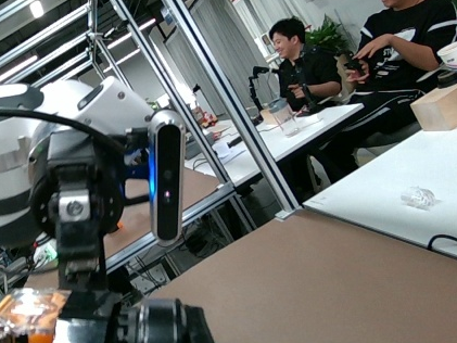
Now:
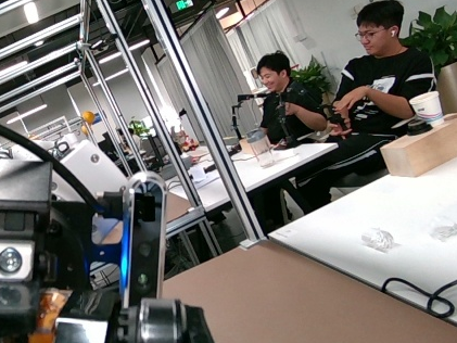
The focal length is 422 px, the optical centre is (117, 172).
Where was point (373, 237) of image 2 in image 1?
[413, 195]
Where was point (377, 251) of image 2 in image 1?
[418, 209]
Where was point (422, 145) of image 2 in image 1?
[455, 97]
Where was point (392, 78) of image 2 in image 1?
[412, 30]
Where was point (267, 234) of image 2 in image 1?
[302, 204]
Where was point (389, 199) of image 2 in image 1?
[424, 155]
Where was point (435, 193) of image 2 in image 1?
out of view
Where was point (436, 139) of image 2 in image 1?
out of view
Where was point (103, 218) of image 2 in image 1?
moved
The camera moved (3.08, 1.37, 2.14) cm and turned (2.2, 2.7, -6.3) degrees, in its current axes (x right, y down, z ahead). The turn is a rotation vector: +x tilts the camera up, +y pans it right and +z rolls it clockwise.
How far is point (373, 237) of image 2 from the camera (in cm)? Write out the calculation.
Match in image 1: (413, 195)
Lens distortion: small
With the camera's turn undone = (413, 195) rotated by (-2.2, -2.7, 6.3) degrees = (380, 241)
Disparity in x = 380 - 373 = 7 px, too small to triangulate
Estimated depth: about 95.1 cm
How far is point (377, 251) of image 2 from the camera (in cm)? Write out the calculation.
Match in image 1: (418, 209)
Lens distortion: small
With the camera's turn undone = (418, 209) rotated by (-2.2, -2.7, 6.3) degrees = (384, 255)
Disparity in x = 384 - 377 = 7 px, too small to triangulate
Estimated depth: about 89.0 cm
